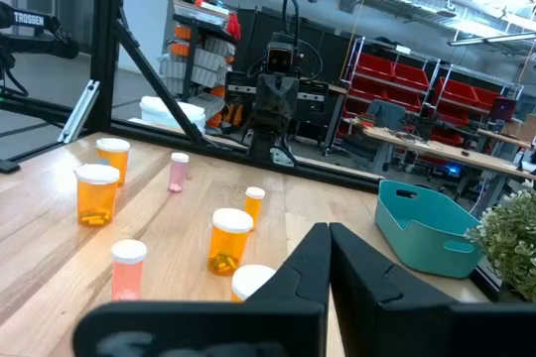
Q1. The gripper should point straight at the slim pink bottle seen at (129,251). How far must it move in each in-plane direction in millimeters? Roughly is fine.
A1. left by 151, down by 96

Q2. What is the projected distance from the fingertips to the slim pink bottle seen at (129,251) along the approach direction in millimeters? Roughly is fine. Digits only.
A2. 136

